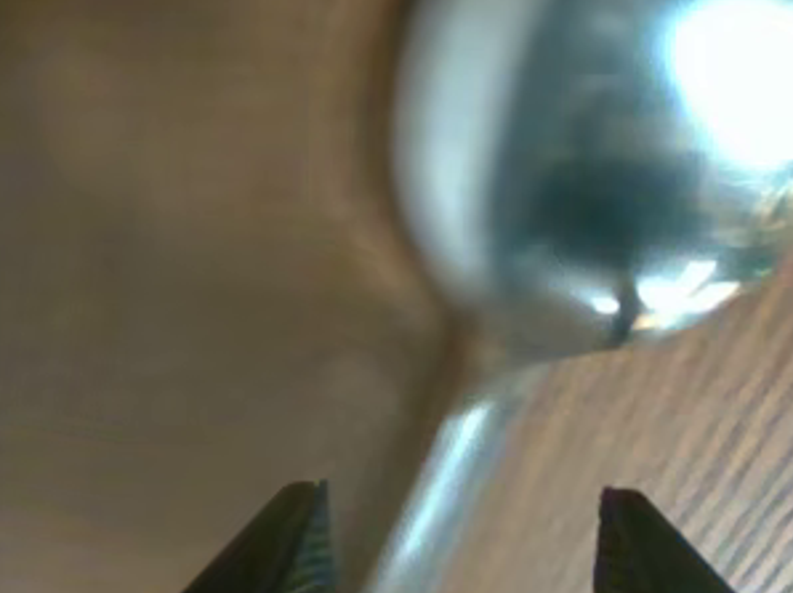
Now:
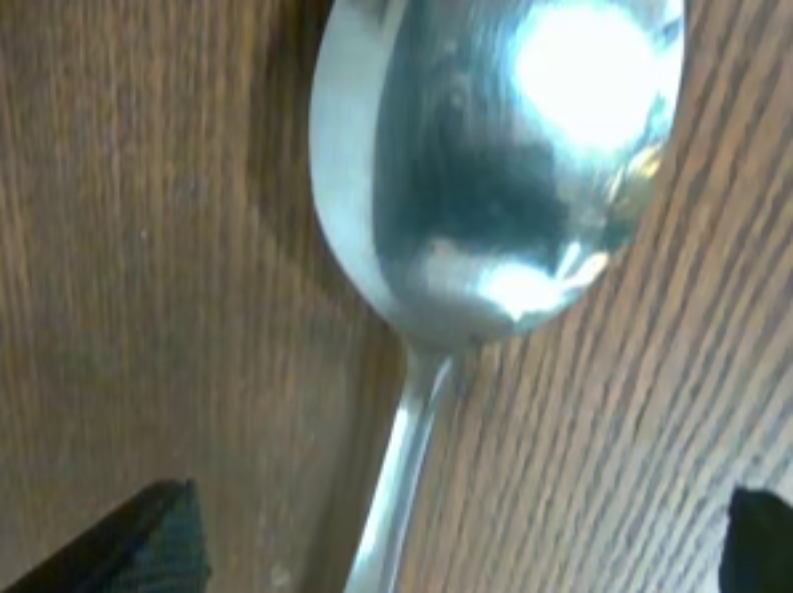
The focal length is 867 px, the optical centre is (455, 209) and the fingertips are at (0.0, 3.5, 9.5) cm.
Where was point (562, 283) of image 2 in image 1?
[681, 304]
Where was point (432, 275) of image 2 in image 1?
[535, 267]
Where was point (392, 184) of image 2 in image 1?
[505, 157]
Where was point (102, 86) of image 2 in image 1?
out of view
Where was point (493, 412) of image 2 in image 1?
[575, 434]
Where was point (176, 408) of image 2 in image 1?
[231, 358]
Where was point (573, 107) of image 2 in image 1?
[734, 111]
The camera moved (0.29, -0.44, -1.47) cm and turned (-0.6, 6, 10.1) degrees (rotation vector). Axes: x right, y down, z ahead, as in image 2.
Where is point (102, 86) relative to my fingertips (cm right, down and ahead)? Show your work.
Same point in image 1: out of view, so can't triangulate
Depth ≈ 11.1 cm
Right of the camera = (x − centre x) × depth / focal length = (102 − 455) × 11.1 / 867 = -4.5 cm
Down from the camera = (y − centre y) × depth / focal length = (86 − 209) × 11.1 / 867 = -1.6 cm
Offset = (right, down, depth) − fingertips = (-4.5, -1.6, 11.1) − (0.0, 3.5, 9.5) = (-4.5, -5.1, 1.6) cm
Is that point where the fingertips would close? no
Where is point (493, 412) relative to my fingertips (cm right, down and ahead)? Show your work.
Same point in image 1: (575, 434)
Lens distortion: small
Corrected for the turn = (575, 434) rotated by (0.6, -6, -10.1) degrees = (520, 406)
Disparity in x = 520 − 493 = 27 px
Pixels from centre = 520 − 455 = 65 px
Depth = (focal length × move right − pixels from centre × move ahead) / disparity = (867 × 0.29 − 65 × (-1.47)) / 27 = (251.43 − (-95.55)) / 27 = 346.98 / 27 = 12.9 cm
Right of the camera = (x − centre x) × depth / focal length = (493 − 455) × 12.9 / 867 = 0.6 cm
Down from the camera = (y − centre y) × depth / focal length = (412 − 209) × 12.9 / 867 = 3.0 cm
Offset = (right, down, depth) − fingertips = (0.6, 3.0, 12.9) − (0.0, 3.5, 9.5) = (0.6, -0.5, 3.4) cm
Is that point where the fingertips would close? no
